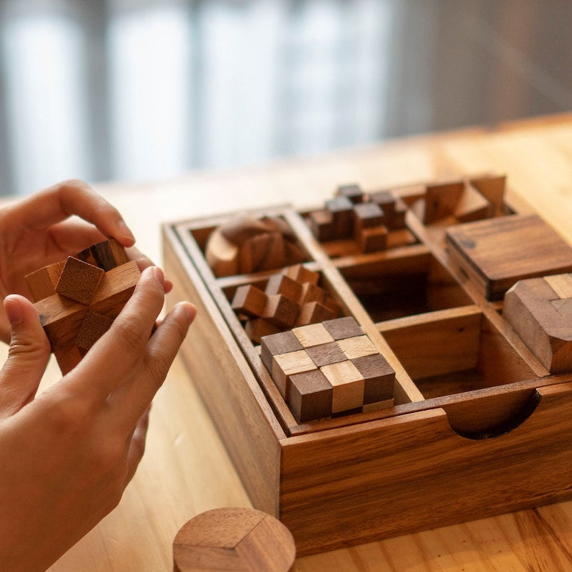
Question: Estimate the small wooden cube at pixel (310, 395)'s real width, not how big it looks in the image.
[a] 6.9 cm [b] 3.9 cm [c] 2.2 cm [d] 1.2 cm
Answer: c

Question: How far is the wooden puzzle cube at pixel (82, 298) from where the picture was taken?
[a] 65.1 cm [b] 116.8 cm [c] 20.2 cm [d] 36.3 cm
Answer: a

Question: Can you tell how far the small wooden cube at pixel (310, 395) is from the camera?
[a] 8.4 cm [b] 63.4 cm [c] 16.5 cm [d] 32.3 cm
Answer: b

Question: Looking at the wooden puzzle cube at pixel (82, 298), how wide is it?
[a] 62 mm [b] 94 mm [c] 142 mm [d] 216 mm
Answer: a

